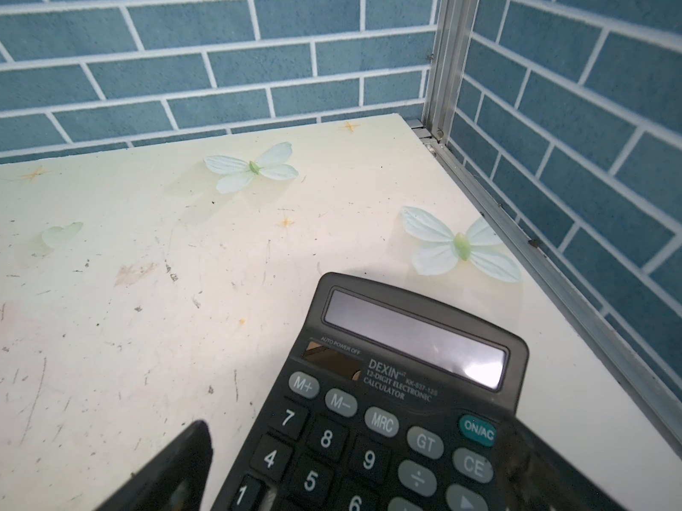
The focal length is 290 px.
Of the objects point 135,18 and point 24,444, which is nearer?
point 24,444

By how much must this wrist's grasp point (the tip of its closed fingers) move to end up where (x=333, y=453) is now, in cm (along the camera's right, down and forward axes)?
(-0.5, 3.3, 4.0)

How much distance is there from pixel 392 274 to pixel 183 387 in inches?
6.39

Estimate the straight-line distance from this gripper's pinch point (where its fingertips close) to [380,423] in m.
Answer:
0.053

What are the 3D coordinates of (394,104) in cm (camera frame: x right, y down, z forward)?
(8.1, -20.9, 43.5)

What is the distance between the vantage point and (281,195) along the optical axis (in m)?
0.307

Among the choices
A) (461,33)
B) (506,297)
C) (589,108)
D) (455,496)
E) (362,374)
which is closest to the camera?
(455,496)

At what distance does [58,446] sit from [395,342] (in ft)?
0.638

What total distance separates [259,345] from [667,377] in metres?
0.305

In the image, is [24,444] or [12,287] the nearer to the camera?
[24,444]

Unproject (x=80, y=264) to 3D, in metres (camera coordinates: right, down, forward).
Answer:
(-0.221, 0.007, 0.251)

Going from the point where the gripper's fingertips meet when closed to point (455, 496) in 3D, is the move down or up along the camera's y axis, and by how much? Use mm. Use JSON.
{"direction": "down", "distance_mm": 43}

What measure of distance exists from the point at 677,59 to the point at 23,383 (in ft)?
1.490

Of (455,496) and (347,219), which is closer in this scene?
(455,496)

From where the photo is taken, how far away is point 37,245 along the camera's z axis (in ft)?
0.884

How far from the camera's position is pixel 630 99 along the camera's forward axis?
0.681 ft

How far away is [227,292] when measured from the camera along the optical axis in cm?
22.6

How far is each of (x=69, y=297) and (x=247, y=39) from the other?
1.007 feet

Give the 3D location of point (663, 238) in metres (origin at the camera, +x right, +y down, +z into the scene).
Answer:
(0.229, -0.012, 0.199)

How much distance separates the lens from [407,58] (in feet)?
1.310

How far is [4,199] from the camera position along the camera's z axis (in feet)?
1.045

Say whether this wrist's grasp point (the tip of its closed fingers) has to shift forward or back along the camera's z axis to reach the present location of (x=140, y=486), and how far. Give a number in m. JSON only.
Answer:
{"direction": "back", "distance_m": 0.026}

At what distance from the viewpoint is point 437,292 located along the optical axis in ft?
0.718

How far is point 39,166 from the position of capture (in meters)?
0.360

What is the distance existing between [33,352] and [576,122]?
449 millimetres

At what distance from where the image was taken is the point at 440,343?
0.499 ft

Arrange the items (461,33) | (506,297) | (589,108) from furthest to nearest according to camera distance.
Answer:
(461,33) → (589,108) → (506,297)
